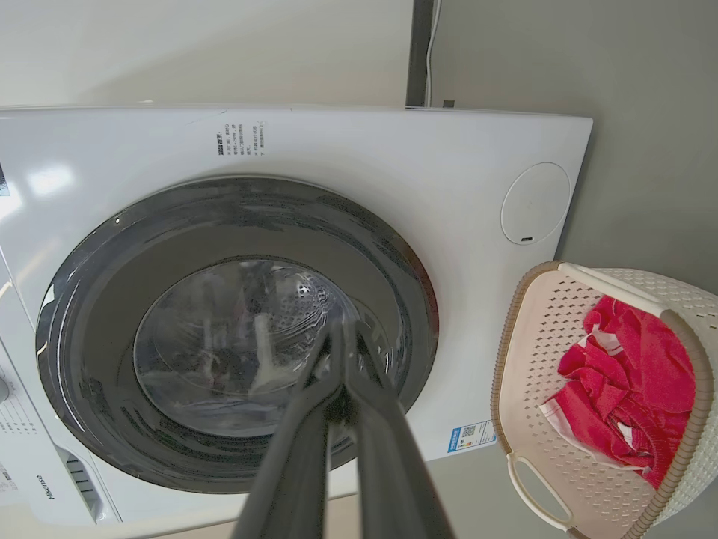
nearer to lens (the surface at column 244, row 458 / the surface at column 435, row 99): the surface at column 244, row 458
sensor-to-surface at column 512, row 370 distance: 21.1 inches
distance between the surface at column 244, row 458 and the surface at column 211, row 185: 16.4 inches
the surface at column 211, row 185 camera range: 14.3 inches
